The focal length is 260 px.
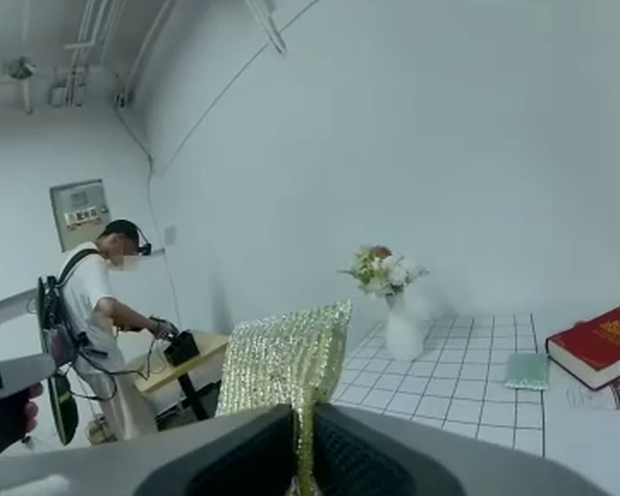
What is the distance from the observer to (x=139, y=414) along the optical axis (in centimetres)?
109.4

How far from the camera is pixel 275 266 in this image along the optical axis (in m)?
1.39

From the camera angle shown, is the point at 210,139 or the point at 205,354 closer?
the point at 205,354

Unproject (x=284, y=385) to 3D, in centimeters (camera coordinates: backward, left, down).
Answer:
(-10.3, 1.1, 6.0)

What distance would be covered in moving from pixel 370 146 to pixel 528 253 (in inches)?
25.25

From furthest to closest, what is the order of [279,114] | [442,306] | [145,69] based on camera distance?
[145,69], [279,114], [442,306]

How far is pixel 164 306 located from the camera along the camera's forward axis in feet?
6.90

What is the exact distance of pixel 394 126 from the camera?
85.4 cm

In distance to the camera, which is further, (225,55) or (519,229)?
(225,55)

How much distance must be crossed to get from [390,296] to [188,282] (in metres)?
2.01

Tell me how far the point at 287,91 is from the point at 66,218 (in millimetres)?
1965

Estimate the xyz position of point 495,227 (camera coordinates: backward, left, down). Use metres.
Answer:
(-0.716, -0.578, -0.076)

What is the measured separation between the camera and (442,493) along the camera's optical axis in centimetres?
4.0

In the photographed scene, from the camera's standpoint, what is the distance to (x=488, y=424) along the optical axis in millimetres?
347

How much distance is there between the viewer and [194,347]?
1282mm

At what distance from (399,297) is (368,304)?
436mm

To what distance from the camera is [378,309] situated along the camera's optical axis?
1045mm

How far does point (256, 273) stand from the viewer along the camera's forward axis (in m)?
1.51

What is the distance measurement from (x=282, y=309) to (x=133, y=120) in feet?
7.62

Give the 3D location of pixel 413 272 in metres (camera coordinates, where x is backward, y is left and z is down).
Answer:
(-0.597, -0.248, 0.055)

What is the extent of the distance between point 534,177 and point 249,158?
123.5cm

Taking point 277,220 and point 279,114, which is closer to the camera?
point 279,114

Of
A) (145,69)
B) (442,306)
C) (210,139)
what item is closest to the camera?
(442,306)
